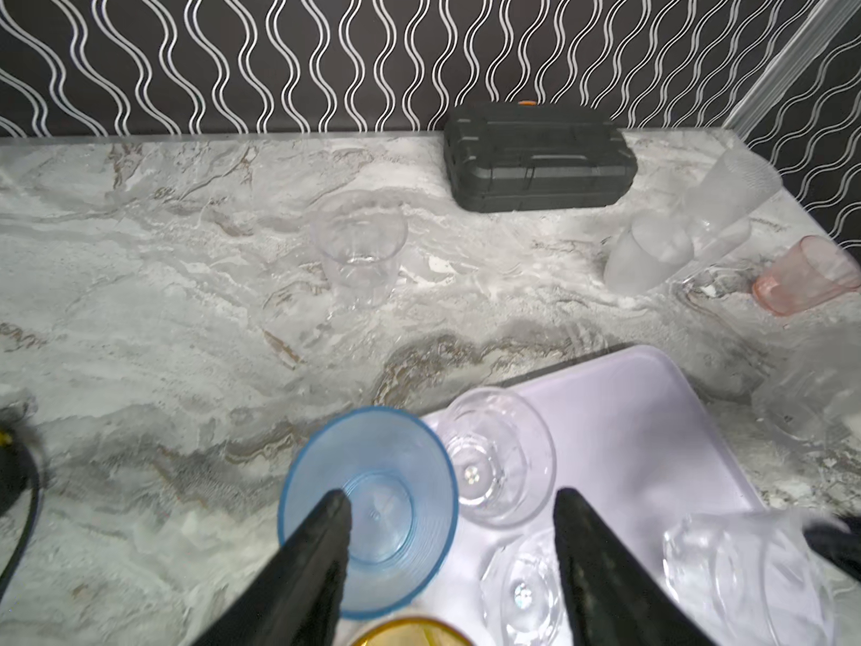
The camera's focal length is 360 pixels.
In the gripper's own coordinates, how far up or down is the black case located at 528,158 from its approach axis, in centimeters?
Up 3.8 cm
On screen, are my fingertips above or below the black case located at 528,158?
Below
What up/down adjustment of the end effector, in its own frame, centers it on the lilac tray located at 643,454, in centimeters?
Down 18.9 cm
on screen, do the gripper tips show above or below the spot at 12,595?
Above
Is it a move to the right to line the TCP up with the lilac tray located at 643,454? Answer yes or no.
Yes
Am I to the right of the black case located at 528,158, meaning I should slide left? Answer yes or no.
No
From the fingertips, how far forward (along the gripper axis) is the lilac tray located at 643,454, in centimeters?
~18.7 cm
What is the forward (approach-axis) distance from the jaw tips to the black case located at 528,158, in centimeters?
~40.8 cm
